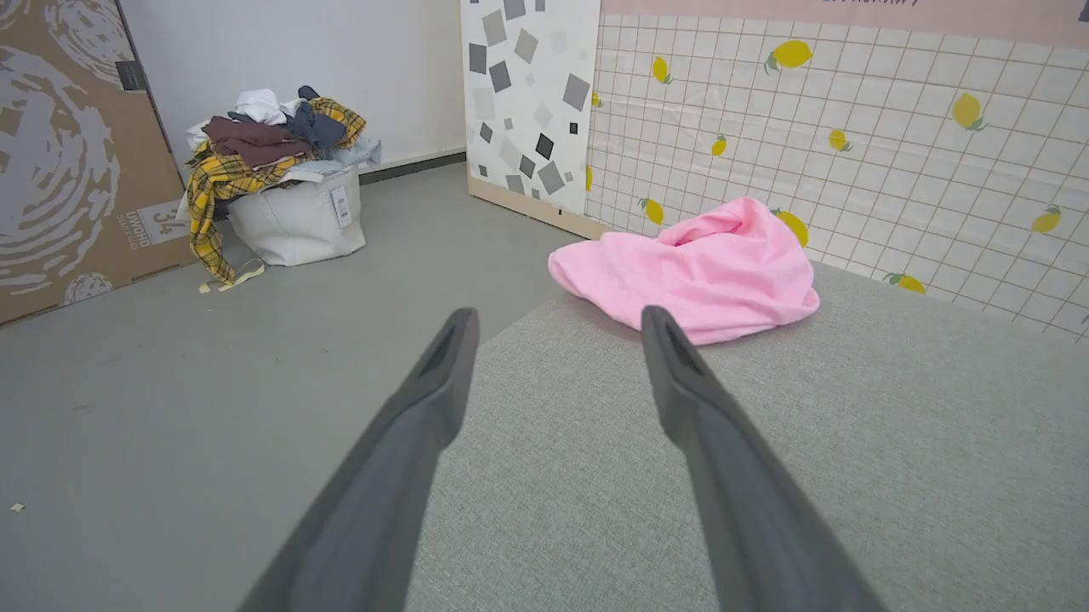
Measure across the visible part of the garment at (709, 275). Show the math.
Real span: about 18.5 cm
Edge pixels: (597, 305), (802, 251)
Span in pixels = sqrt((802 - 597)^2 + (305 - 251)^2) = 212 px
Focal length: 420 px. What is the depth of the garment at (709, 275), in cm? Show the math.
Distance = focal length * real span / span in pixels = 420 * 18.5 / 212 = 36.7 cm
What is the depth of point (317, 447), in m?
0.715
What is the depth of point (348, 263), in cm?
124.7
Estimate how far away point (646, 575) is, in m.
0.209
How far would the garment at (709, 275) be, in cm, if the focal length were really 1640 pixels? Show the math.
Distance = focal length * real span / span in pixels = 1640 * 18.5 / 212 = 143.1 cm
